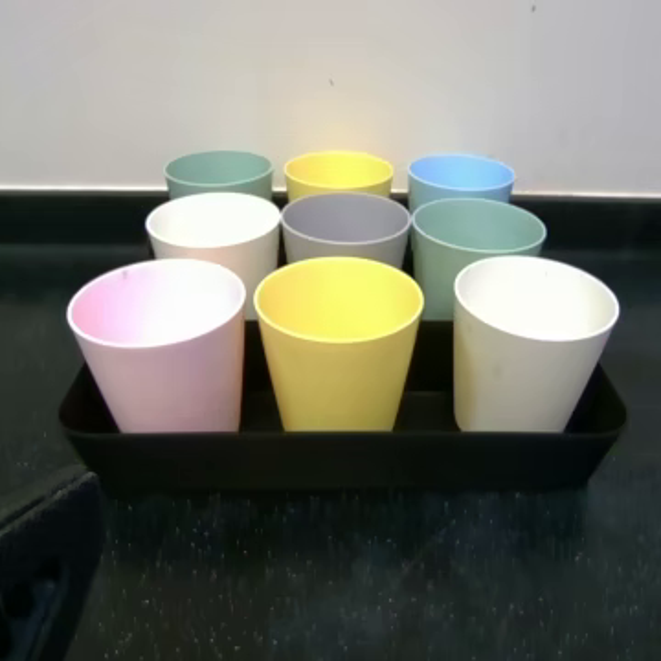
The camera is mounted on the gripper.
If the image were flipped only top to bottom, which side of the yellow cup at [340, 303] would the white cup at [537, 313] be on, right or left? right
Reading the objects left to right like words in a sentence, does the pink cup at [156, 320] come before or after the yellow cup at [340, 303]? before
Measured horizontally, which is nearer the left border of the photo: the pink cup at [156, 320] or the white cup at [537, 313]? the pink cup
